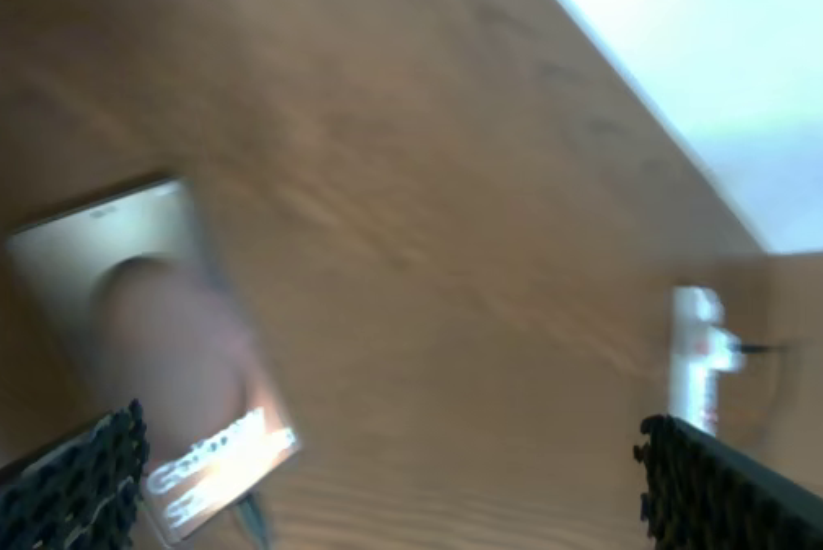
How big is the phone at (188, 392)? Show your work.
True size ≈ 15.9 cm
Endpoints: (88, 204), (243, 495)
Apparent size = √((243 − 88)² + (495 − 204)²) = 330 px
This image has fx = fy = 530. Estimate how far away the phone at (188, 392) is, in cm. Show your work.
Distance = focal length × true size ÷ apparent size = 530 × 15.9 ÷ 330 = 25.5 cm
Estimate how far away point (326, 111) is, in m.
0.34
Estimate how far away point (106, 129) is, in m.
0.25
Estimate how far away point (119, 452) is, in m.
0.09
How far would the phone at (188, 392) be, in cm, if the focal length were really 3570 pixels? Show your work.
Distance = focal length × true size ÷ apparent size = 3570 × 15.9 ÷ 330 = 172.0 cm
